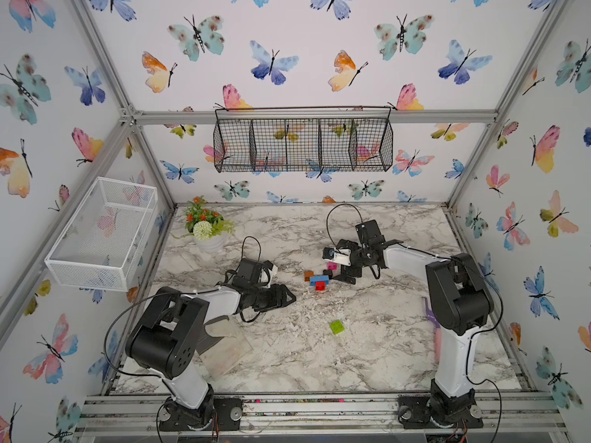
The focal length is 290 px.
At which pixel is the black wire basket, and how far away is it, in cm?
(261, 138), 99.9 cm
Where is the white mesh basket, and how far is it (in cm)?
(107, 230), 88.8 cm
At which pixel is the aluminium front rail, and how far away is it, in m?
(522, 412), 0.766 m
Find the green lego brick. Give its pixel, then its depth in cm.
(337, 327), 89.2 cm
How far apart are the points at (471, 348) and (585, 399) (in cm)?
39.2
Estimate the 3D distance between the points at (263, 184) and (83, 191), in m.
0.628
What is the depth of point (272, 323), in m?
0.911
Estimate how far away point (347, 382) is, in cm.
80.9
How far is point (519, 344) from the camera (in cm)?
90.5
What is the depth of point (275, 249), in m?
1.096
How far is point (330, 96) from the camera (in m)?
0.914
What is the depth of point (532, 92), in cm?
84.6
